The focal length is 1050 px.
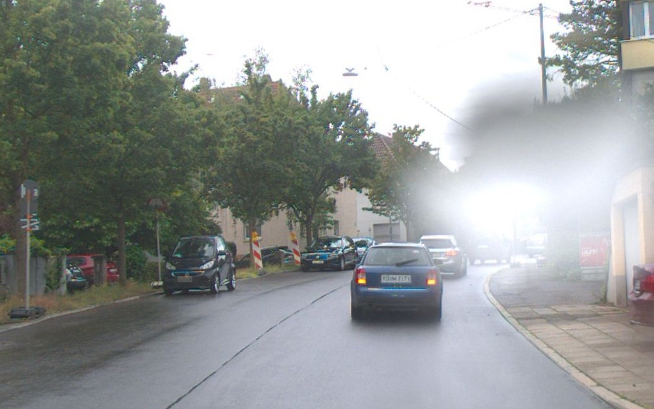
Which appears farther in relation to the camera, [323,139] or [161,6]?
[323,139]

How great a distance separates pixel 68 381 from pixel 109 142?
15015mm

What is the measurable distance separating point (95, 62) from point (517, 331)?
10635mm

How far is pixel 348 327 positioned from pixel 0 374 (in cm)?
638

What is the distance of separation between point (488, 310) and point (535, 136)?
15.7m

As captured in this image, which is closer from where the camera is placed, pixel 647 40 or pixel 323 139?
pixel 647 40

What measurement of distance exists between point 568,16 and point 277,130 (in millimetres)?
23996

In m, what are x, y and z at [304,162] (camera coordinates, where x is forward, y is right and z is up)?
(44.99, -0.93, 1.67)

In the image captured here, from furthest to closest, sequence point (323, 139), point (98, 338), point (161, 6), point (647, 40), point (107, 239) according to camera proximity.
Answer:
point (323, 139), point (647, 40), point (107, 239), point (161, 6), point (98, 338)

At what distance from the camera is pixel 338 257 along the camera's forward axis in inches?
1806

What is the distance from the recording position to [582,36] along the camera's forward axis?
57.9m

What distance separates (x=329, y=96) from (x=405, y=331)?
39.3 meters

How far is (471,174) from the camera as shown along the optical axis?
254 ft

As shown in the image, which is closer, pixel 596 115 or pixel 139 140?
pixel 139 140

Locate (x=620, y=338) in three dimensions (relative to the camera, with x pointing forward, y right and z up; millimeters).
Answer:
(14770, 4204, -1838)

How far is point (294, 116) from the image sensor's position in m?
52.3

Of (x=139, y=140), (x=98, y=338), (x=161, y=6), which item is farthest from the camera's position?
(x=161, y=6)

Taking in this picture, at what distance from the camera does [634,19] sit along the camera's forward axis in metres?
46.4

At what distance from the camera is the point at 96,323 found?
20.0 meters

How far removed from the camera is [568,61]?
198 feet

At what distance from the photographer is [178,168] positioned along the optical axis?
108 feet

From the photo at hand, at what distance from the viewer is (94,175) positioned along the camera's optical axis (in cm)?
2862

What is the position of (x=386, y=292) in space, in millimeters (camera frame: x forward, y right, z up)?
(18776, 1057, -1500)
